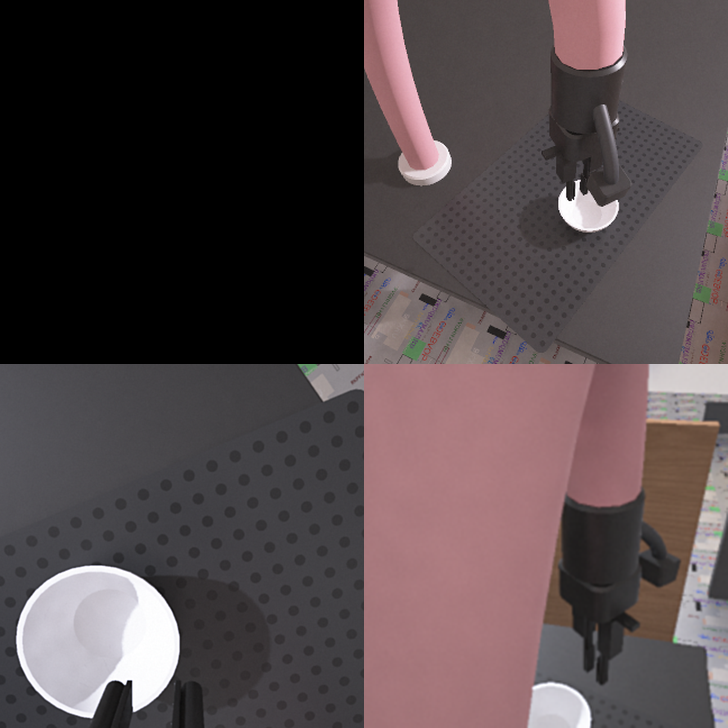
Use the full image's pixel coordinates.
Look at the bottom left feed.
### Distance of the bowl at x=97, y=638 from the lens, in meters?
About 0.236 meters

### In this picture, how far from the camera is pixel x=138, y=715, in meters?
About 0.249 meters

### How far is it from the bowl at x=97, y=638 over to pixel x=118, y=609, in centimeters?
About 2.5 centimeters

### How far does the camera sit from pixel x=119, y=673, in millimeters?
About 232 millimeters

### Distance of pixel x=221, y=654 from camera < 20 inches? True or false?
True

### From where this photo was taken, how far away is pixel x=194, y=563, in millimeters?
About 231 millimeters

